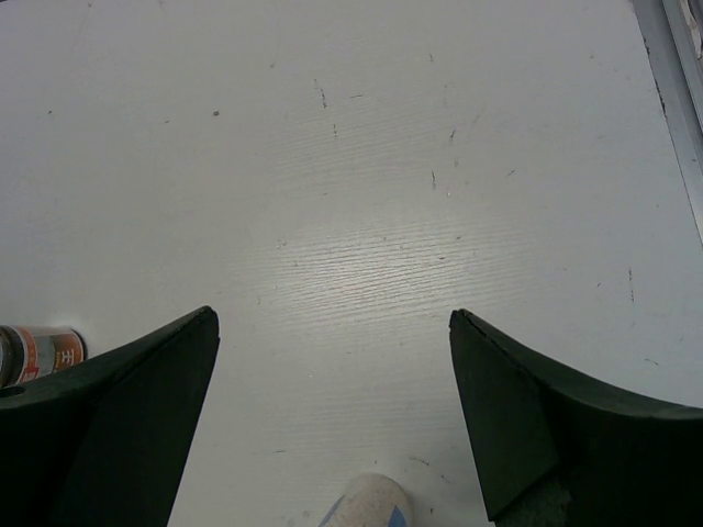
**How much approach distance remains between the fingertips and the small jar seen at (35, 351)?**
9.0 centimeters.

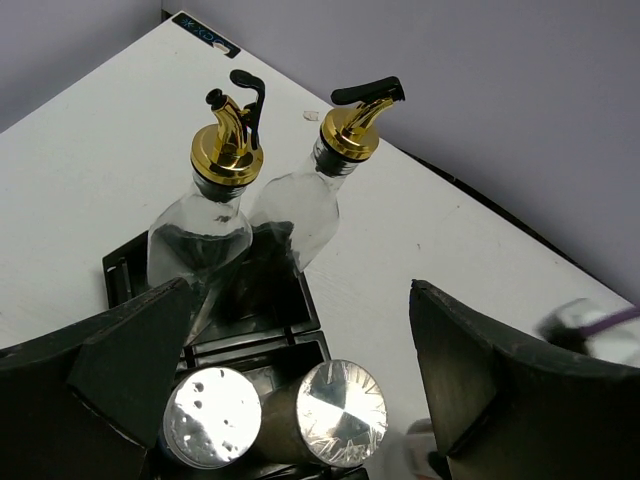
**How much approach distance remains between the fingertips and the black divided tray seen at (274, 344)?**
6.9 centimeters.

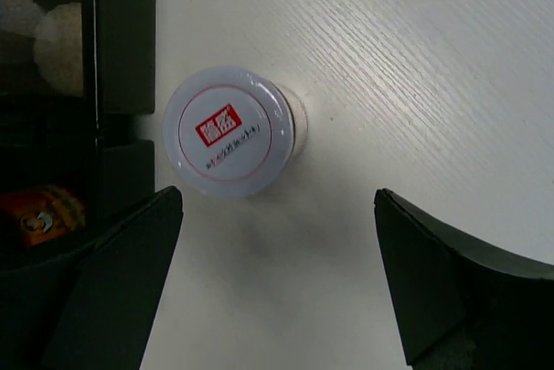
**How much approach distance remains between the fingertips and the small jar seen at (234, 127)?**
3.1 centimeters.

